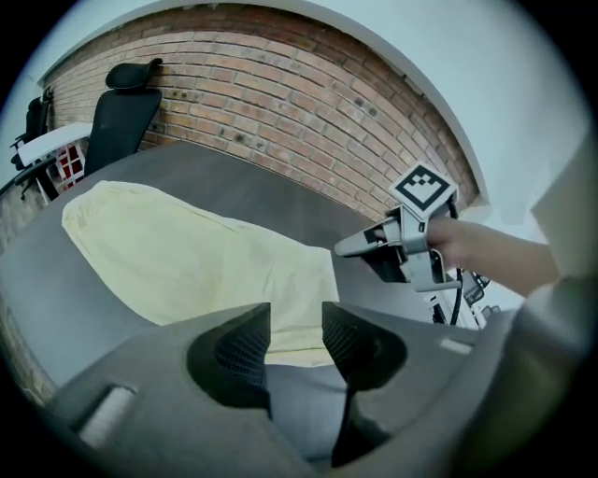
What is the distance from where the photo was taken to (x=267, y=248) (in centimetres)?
28.2

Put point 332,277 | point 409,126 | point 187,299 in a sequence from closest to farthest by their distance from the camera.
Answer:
point 187,299 < point 332,277 < point 409,126

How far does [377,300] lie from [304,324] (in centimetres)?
22.8

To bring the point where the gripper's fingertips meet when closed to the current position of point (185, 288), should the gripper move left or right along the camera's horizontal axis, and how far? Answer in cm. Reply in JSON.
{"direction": "left", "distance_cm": 16.6}

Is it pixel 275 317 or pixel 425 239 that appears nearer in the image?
pixel 425 239

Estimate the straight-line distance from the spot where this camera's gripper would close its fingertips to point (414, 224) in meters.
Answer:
0.14

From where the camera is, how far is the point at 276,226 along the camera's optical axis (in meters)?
0.35

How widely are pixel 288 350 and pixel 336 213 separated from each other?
0.53 m

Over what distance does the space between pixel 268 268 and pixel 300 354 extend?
0.15 metres

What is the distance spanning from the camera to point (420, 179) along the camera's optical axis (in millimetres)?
134

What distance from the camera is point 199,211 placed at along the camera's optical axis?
0.26 m

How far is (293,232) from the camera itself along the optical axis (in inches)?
14.22

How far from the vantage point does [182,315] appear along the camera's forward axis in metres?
0.14

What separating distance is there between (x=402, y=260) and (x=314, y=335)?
0.586ft

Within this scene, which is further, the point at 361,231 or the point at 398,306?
the point at 398,306

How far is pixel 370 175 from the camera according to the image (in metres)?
0.61

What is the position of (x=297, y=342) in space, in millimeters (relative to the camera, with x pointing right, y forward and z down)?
(-1, 180, 161)

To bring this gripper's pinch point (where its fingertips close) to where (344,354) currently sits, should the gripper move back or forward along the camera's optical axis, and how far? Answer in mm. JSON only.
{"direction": "back", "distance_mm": 41}

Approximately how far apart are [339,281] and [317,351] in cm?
16.2

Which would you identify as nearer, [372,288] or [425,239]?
[425,239]

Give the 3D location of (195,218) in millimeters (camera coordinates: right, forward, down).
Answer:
(-206, 247, -31)

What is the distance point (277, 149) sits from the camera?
557 mm

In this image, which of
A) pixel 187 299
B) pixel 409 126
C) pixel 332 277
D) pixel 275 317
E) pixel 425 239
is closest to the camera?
pixel 425 239

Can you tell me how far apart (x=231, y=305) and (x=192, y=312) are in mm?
53

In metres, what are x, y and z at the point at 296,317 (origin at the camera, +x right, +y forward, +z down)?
(-0.003, 0.208, 0.135)

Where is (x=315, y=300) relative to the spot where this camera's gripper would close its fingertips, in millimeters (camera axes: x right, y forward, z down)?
(23, 137, 69)

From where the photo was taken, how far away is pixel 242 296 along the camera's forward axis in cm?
19.4
